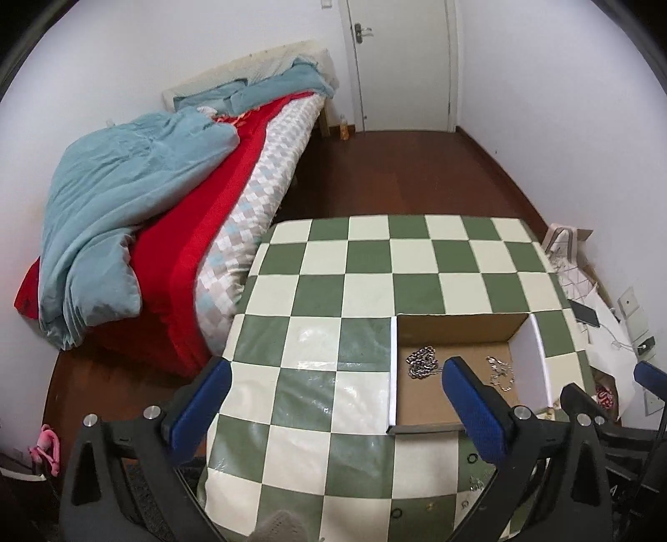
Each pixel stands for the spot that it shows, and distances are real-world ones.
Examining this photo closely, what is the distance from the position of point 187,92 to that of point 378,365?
102.75 inches

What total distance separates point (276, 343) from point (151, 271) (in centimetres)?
29.9

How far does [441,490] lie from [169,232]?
659 mm

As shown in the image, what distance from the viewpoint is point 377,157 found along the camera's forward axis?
162.2 centimetres

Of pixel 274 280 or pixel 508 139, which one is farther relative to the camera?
pixel 508 139

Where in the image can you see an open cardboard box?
(459, 323)

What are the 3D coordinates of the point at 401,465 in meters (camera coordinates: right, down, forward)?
(0.074, 0.203, 0.227)

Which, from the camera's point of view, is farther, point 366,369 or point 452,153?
point 452,153

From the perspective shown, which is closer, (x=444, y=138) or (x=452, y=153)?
(x=452, y=153)

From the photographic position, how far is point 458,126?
1.815m

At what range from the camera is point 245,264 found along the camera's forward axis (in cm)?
49.1

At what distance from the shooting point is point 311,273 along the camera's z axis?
420 mm

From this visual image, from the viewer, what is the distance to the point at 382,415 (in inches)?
10.57

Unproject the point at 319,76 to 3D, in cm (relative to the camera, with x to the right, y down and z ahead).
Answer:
(-11.4, -152.0, 143.0)

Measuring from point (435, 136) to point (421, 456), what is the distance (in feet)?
7.562

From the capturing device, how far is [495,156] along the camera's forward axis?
1.341 meters

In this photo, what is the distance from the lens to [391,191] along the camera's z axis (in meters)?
1.331

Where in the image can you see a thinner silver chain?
(500, 372)

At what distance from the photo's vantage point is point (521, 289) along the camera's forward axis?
341 millimetres

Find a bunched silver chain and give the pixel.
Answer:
[422,362]

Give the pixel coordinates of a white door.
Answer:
(400, 63)
